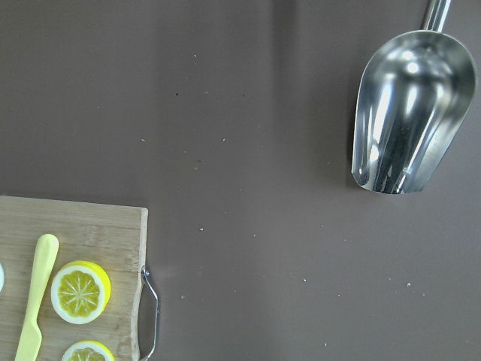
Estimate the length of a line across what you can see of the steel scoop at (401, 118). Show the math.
Actual size ≈ 15.0 cm
Opposite edges: (367, 188), (443, 34)
Size in pixels = √((443 - 367)² + (188 - 34)²) = 172 px
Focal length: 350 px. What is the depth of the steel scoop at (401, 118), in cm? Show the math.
Distance = focal length × actual size / size in pixels = 350 × 15.0 / 172 = 30.5 cm
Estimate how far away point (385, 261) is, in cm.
34.8
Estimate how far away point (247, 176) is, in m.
0.357
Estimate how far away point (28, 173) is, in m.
0.378
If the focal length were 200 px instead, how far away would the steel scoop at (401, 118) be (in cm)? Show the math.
Distance = focal length × actual size / size in pixels = 200 × 15.0 / 172 = 17.4 cm
